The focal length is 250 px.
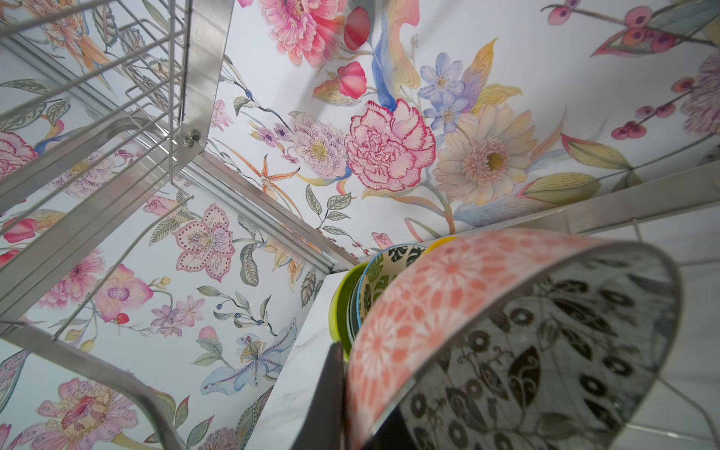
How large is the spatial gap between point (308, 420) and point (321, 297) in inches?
24.01

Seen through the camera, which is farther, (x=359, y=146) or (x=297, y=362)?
(x=297, y=362)

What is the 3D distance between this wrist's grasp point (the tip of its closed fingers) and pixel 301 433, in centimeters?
3.8

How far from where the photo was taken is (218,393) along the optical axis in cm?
57.3

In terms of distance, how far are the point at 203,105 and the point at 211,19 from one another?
0.088 m

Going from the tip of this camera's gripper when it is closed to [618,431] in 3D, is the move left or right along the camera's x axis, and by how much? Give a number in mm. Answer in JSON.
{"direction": "right", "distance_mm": 108}

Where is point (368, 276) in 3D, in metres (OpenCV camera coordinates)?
(0.016, 0.053, 0.226)

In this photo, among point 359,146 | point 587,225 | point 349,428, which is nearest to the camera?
point 349,428

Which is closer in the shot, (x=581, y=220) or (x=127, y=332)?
(x=581, y=220)

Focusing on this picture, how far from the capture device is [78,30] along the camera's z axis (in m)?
0.444

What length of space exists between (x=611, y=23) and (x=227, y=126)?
1.692 feet

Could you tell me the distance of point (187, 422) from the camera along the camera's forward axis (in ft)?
1.751

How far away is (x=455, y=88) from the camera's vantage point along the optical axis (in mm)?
263

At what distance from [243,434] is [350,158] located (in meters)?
0.633

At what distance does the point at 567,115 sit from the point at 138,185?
1.342ft

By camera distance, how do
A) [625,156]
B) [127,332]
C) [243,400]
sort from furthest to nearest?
[243,400], [127,332], [625,156]

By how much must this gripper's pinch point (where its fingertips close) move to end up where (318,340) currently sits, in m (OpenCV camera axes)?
(-0.066, 0.197, 0.429)

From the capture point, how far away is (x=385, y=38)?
25.6 cm

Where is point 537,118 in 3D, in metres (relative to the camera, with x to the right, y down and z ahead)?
(0.185, -0.088, 0.248)

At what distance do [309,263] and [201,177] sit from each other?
14.12 inches

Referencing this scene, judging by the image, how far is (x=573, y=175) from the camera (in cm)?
26.8

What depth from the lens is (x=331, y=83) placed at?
12.56 inches

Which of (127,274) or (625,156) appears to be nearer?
(625,156)

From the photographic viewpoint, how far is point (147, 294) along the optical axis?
0.551 metres

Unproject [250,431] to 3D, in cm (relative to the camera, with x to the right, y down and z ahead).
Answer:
(-23.1, 47.3, 58.4)

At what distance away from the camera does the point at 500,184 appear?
316mm

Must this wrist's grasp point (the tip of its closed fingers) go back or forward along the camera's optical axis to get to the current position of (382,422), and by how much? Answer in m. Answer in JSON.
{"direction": "back", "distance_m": 0.036}
